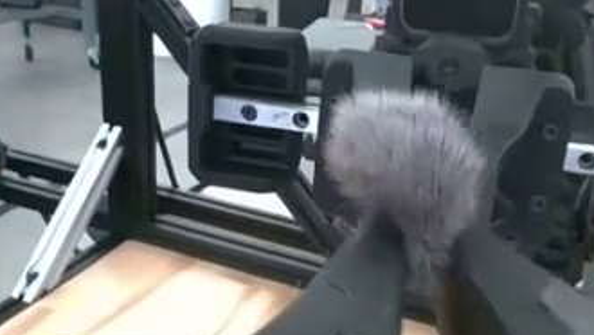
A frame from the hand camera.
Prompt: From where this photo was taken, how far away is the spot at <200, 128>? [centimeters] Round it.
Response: Around 23 centimeters.

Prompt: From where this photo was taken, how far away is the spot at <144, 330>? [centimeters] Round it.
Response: Around 44 centimeters.

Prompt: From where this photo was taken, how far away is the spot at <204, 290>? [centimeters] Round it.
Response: Around 48 centimeters.

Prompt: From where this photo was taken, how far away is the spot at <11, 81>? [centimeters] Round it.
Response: Around 339 centimeters.

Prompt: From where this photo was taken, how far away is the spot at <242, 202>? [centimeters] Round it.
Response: Around 59 centimeters.

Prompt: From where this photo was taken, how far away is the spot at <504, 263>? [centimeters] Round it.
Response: Around 8 centimeters.

